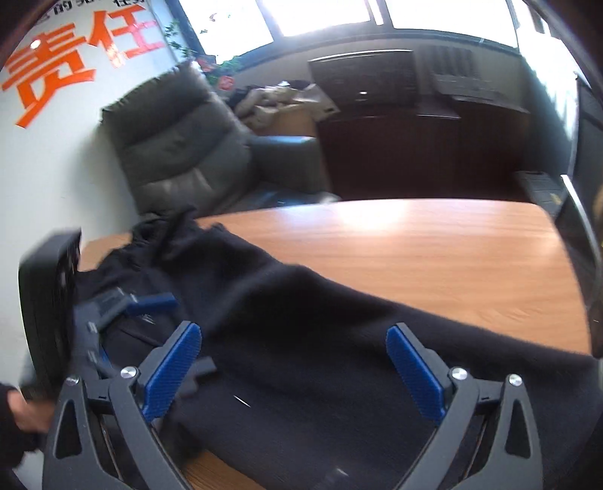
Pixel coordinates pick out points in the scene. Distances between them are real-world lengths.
- Please determine how far apart pixel (455, 108) and pixel (422, 127) are. Answer in a sentence.
- From pixel (455, 108) to pixel (422, 127) it is 8.3 in.
- Please determine how far apart pixel (215, 65) and pixel (422, 356) are. Answer in a sentence.
- From pixel (215, 65) to pixel (422, 356) it is 66.1 in.
- Please determine how far apart pixel (364, 178) and pixel (112, 150) are. Answer in a sentence.
- From pixel (364, 178) to pixel (112, 150) it is 49.9 in.
- From where this photo was taken, how far away is pixel (422, 356)? Answer in a sentence.
- Pixel (422, 356) lies at roughly 3.0 in from the camera.
- Tell me if pixel (364, 178) is beyond 70 in from the camera.
- No
- Of pixel (215, 65) and pixel (112, 150), which has the smaller depth? Answer in a sentence.
- Measured from the camera, the closer of pixel (215, 65) and pixel (112, 150) is pixel (112, 150).
- For pixel (455, 108) and pixel (316, 67), whose distance to the camera is larger? Answer in a sentence.
- Of pixel (455, 108) and pixel (316, 67), the one sitting further away is pixel (316, 67).
